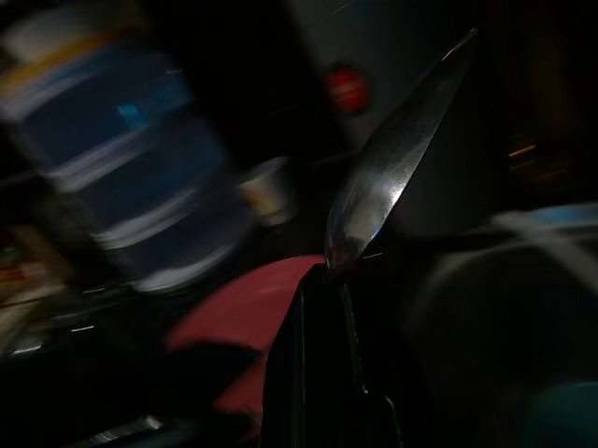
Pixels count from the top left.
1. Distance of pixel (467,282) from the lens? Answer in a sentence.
Pixel (467,282) is at a depth of 13.5 inches.
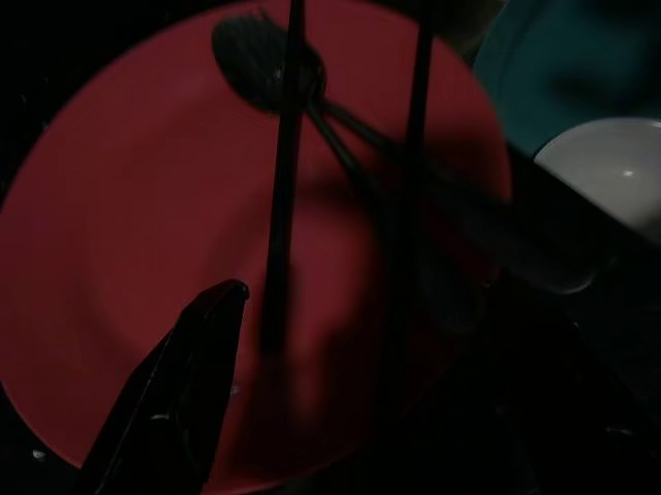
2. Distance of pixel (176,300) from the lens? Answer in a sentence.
Pixel (176,300) is at a depth of 6.6 inches.
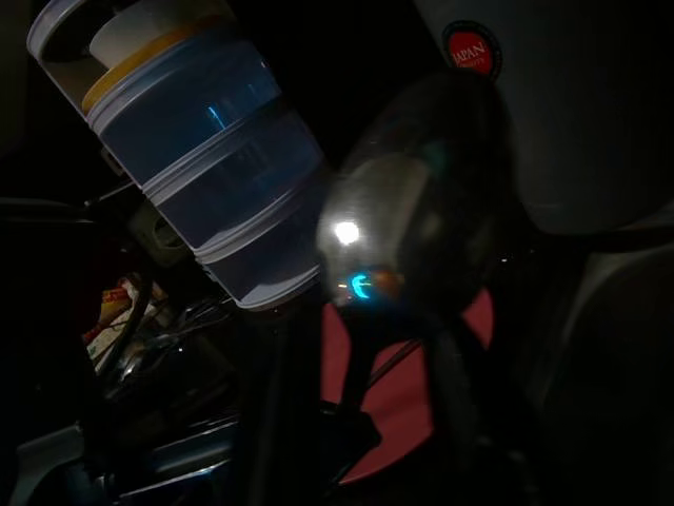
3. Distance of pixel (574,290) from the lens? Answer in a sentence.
Pixel (574,290) is at a depth of 12.6 inches.
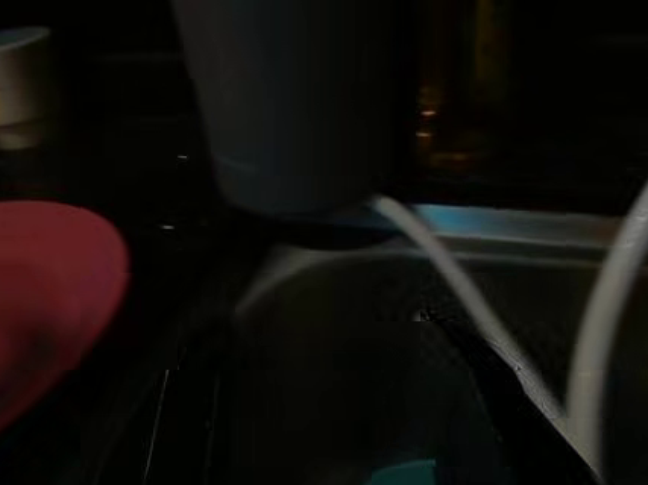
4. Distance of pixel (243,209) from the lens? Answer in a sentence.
Pixel (243,209) is at a depth of 14.4 inches.
